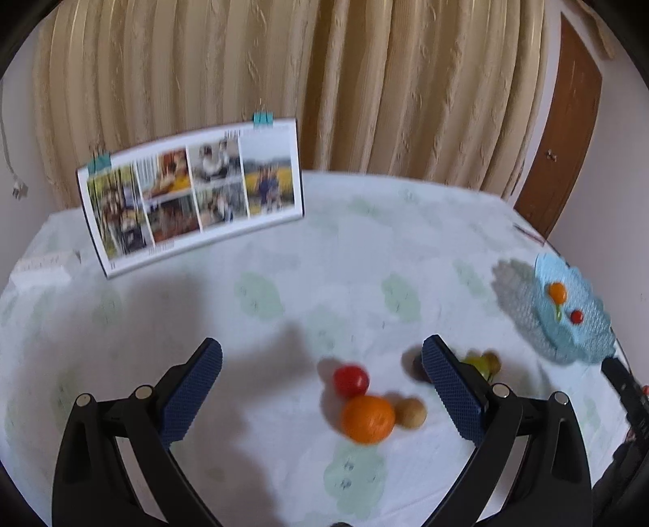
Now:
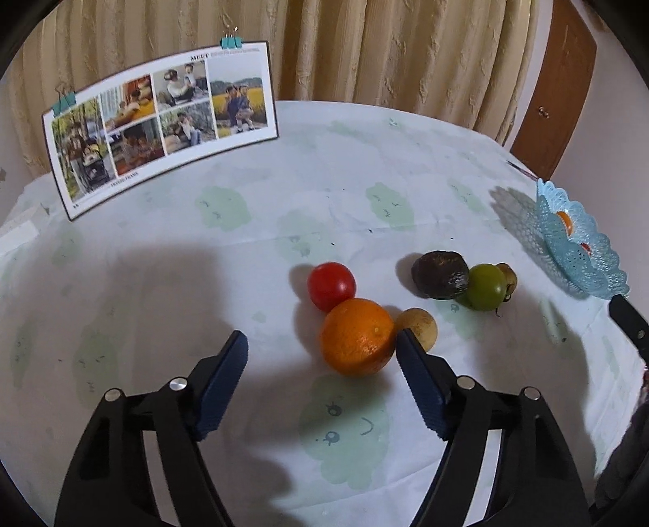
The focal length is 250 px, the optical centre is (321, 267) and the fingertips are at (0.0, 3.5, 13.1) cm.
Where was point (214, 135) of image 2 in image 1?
[246, 213]
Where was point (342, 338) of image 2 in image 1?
[356, 421]
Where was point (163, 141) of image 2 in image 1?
[199, 216]
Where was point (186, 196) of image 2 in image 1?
[223, 278]
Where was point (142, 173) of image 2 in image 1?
[178, 244]
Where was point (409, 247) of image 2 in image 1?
[414, 338]
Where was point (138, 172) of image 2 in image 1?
[174, 242]
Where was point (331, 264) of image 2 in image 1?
[351, 366]
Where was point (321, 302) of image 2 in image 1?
[342, 392]
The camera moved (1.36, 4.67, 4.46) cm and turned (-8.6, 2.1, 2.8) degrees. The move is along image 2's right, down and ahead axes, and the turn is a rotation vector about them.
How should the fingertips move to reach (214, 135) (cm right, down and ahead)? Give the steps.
Match in image 1: (246, 213)
Lens distortion: too large to triangulate
Estimated depth ≈ 24.5 cm
Right of the camera ≈ -12.6 cm
Down from the camera ≈ -15.6 cm
From the fingertips = (right, down, depth) - fingertips = (-12.6, -15.6, 24.5) - (0.0, 3.5, 13.1) = (-12.6, -19.1, 11.4) cm
Would the fingertips close on that exact spot? no
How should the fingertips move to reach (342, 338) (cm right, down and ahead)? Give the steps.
Match in image 1: (356, 421)
Lens distortion: too large to triangulate
Estimated depth ≈ 10.9 cm
Right of the camera = (x - centre x) × depth / focal length = (342 - 321) × 10.9 / 250 = 0.9 cm
Down from the camera = (y - centre y) × depth / focal length = (338 - 267) × 10.9 / 250 = 3.1 cm
From the fingertips = (right, down, depth) - fingertips = (0.9, 3.1, 10.9) - (0.0, 3.5, 13.1) = (0.9, -0.4, -2.2) cm
Would the fingertips close on that exact spot? yes
